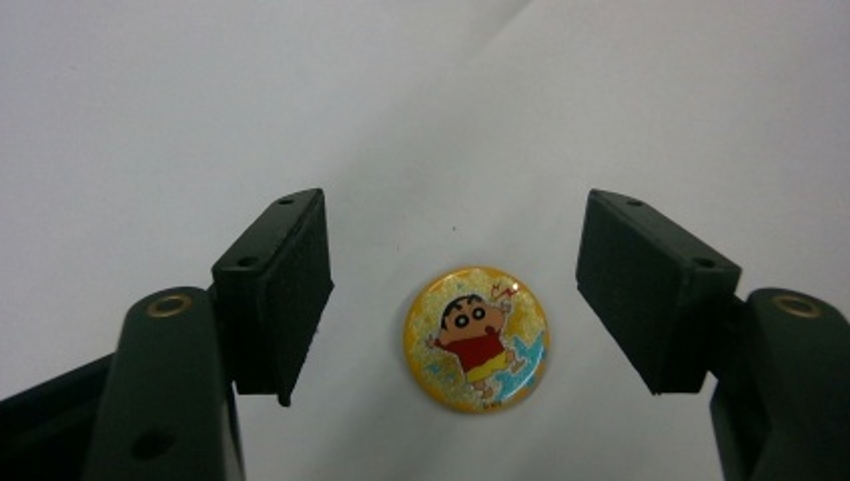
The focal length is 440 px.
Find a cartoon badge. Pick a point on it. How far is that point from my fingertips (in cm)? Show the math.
Where the fingertips would meet: at (463, 248), depth ≈ 11.2 cm
Cartoon badge: at (476, 333), depth ≈ 13.2 cm
Forward = object depth - fingertip depth = 13.2 - 11.2 = 2.0 cm
Right of the fingertips ≈ 0.6 cm
Down from the fingertips ≈ 2.6 cm
Total distance = √(forward² + right² + down²) = √(2.0² + 0.6² + 2.6²) = 3.3 cm
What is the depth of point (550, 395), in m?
0.134
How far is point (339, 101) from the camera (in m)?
0.165
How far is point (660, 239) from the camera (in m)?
0.080
